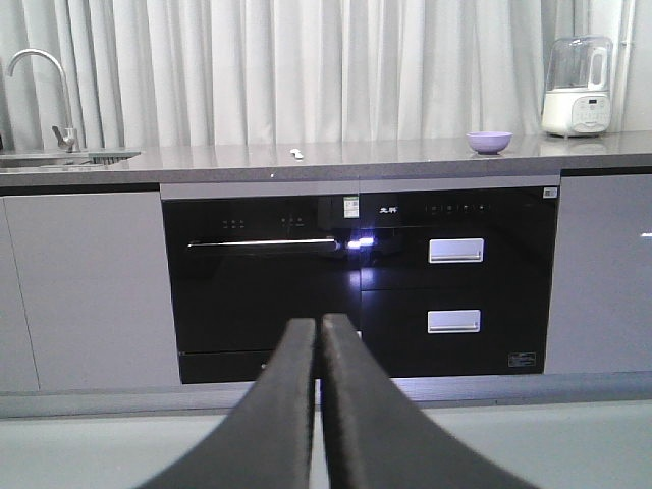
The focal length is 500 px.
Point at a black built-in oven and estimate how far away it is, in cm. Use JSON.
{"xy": [255, 286], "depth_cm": 154.9}
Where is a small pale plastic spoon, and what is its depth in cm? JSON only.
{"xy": [296, 154], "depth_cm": 164.9}
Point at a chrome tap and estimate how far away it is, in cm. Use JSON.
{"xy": [69, 136], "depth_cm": 189.7}
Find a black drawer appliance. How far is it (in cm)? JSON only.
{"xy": [455, 275], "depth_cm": 155.1}
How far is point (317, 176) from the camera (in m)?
1.46
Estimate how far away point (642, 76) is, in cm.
198.6
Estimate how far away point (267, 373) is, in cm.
8.8
